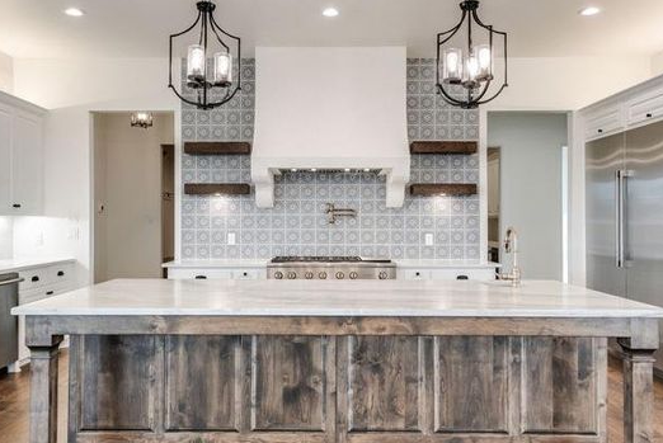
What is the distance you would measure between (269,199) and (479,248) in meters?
2.16

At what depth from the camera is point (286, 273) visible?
4.93m

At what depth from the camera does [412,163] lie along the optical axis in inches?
215

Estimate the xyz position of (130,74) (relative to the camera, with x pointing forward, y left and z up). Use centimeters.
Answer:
(549, 206, 151)

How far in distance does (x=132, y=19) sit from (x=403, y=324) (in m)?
3.47

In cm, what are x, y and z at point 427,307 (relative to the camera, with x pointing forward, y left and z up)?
(238, -42, -38)

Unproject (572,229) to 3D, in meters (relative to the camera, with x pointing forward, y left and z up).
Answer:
(5.48, -2.41, -0.08)

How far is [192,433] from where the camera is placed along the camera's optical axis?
2727 mm

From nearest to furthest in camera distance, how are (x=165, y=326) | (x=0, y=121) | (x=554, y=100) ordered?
(x=165, y=326) < (x=0, y=121) < (x=554, y=100)

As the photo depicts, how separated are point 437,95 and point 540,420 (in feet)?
11.7

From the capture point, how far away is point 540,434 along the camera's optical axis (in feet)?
8.95

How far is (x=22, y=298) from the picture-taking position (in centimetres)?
450

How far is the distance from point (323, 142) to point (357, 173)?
2.09 feet

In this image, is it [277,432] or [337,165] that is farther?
[337,165]

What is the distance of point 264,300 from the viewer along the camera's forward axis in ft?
8.33

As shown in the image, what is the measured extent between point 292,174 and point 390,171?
3.29 ft

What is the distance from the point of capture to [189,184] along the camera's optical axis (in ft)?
17.5

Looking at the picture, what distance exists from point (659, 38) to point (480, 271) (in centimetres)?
265

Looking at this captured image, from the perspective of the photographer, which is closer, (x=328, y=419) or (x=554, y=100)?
(x=328, y=419)

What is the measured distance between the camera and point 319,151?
4.92 metres

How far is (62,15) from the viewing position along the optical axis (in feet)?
14.0

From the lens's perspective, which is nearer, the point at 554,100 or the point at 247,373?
the point at 247,373

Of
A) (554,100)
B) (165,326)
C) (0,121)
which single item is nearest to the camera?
(165,326)
